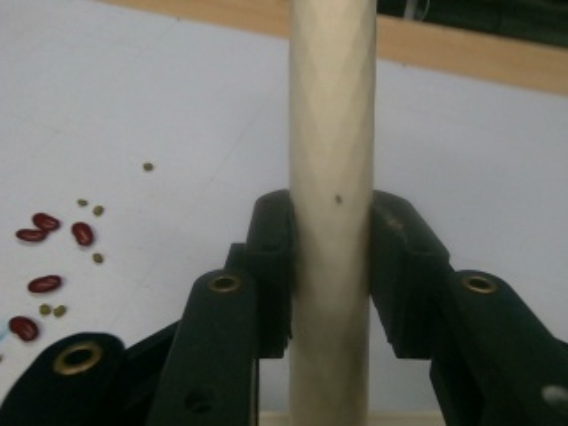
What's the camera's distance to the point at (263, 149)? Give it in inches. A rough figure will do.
10

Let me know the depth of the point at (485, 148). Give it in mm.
236

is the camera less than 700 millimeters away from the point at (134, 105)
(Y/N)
Y

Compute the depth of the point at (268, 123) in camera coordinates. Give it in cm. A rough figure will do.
26

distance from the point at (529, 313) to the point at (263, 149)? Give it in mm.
198

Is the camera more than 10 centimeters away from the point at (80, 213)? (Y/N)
Y

